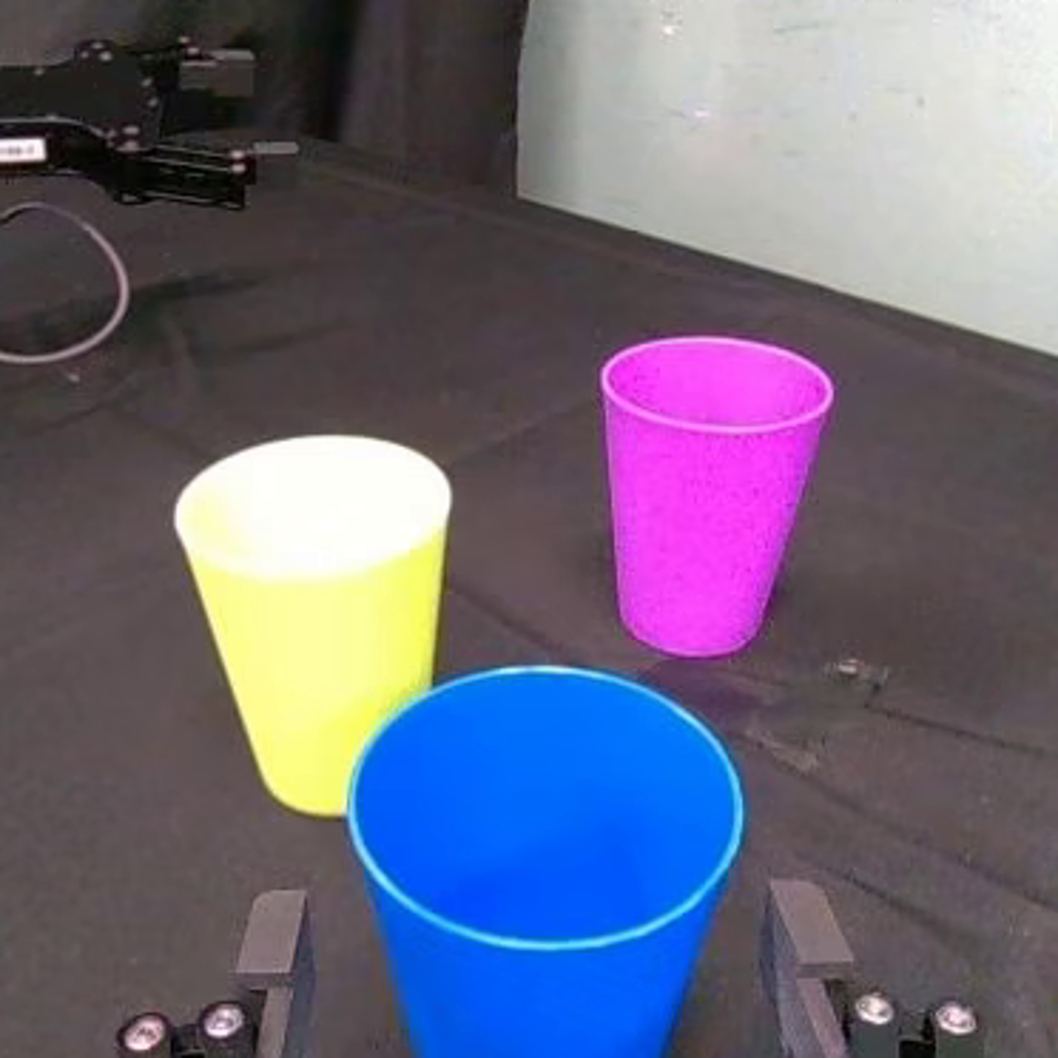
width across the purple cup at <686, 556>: 5.3 centimeters
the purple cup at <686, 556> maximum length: 9.7 centimeters
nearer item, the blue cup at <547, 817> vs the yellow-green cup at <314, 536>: the blue cup
